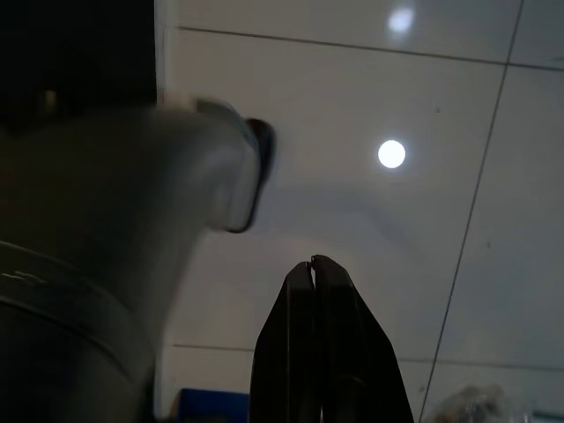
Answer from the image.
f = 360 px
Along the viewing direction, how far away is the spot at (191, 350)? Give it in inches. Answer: 27.9
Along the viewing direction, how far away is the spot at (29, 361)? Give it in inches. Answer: 5.7
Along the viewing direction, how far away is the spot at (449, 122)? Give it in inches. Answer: 24.8
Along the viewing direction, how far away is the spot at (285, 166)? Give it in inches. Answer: 25.0
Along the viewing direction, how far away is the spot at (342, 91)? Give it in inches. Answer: 24.2
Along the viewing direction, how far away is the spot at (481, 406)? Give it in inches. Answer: 29.7
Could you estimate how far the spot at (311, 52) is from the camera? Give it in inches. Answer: 23.4
